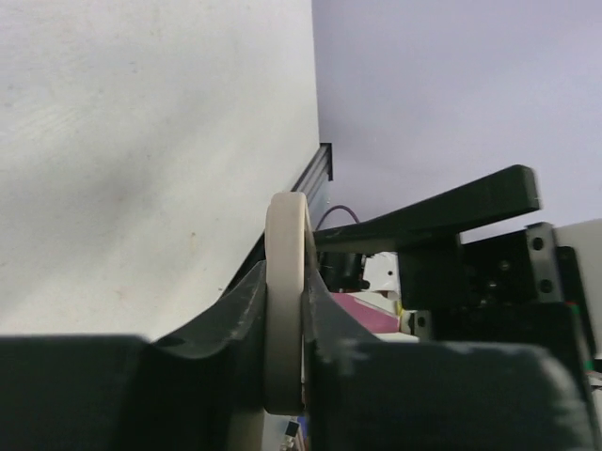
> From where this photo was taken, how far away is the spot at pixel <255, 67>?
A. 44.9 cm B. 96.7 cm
A. 44.9 cm
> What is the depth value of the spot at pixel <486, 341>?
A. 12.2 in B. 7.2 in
B. 7.2 in
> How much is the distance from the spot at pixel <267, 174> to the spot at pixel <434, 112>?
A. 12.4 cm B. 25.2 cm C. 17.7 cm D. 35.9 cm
D. 35.9 cm
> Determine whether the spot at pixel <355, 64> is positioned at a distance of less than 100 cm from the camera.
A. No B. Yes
B. Yes
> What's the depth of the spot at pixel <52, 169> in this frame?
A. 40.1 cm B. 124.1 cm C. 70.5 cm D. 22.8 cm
D. 22.8 cm
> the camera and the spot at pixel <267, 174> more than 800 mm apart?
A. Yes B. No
B. No
